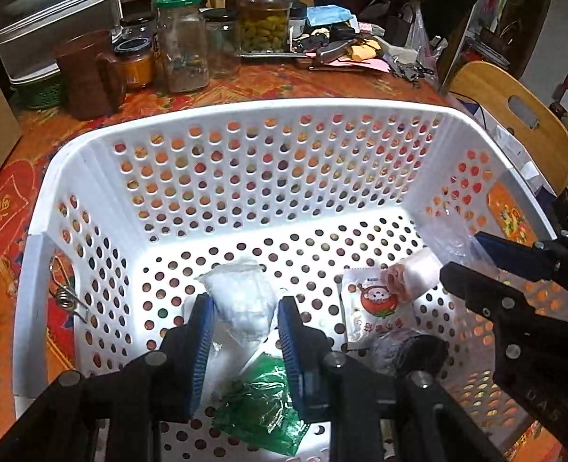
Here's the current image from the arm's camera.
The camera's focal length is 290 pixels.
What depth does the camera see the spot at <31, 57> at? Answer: Estimated at 25.0 cm.
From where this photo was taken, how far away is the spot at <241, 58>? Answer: It's 44.0 cm away.
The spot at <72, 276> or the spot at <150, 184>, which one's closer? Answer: The spot at <72, 276> is closer to the camera.
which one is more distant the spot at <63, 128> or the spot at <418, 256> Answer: Looks like the spot at <63, 128>.
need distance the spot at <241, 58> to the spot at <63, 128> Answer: The distance is about 31.7 cm.
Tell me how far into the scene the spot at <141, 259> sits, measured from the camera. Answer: Somewhere near 20.9 cm.
